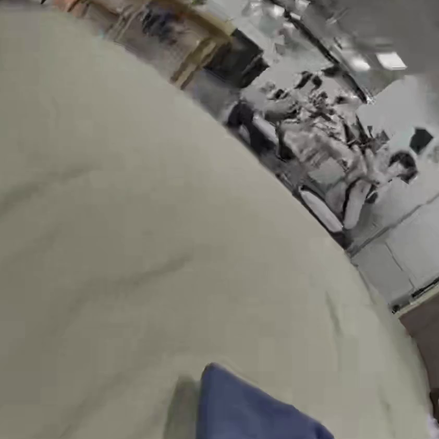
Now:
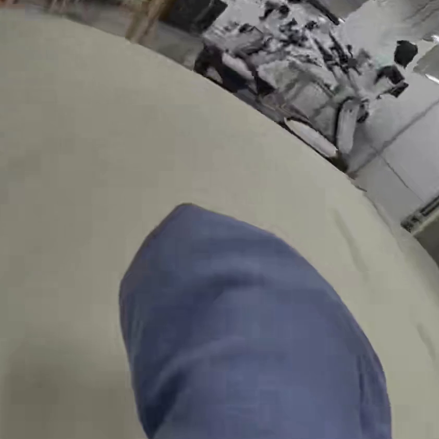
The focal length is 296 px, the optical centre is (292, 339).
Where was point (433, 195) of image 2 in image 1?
[426, 281]
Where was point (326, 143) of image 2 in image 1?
[334, 218]
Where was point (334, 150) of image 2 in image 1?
[340, 226]
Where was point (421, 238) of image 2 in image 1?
[405, 320]
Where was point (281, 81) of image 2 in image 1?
[303, 151]
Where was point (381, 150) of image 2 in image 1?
[383, 232]
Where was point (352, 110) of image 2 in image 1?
[363, 189]
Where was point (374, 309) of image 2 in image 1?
[341, 372]
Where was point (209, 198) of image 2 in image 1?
[212, 243]
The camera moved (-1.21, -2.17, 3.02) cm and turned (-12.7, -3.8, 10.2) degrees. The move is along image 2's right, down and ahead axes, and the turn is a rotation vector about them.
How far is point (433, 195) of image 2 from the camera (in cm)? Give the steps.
Same point in image 1: (426, 281)
Lens distortion: too large to triangulate
Estimated depth: about 239.8 cm
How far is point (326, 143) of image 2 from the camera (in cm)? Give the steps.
Same point in image 1: (334, 218)
Lens distortion: too large to triangulate
Estimated depth: about 209.0 cm
